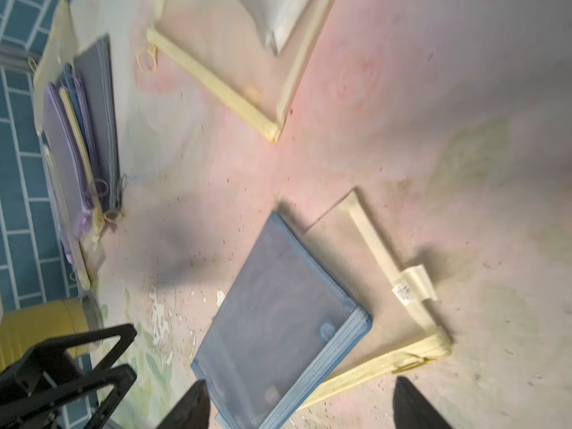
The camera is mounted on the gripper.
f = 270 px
### Estimate how far from the lens pixel (186,419) is. (in centimetres) Leave out the unit.
7.3

### How far apart, point to point, are pixel (364,387) and pixel (562,107)? (in centimetres) Leave out the unit.
21.0

### Checking: how far is pixel (486,402) from my camera right now? (in centimetres) Leave out the unit.
16.3

### Depth reading at pixel (312,48)? (in centimetres) Leave out the unit.
22.3

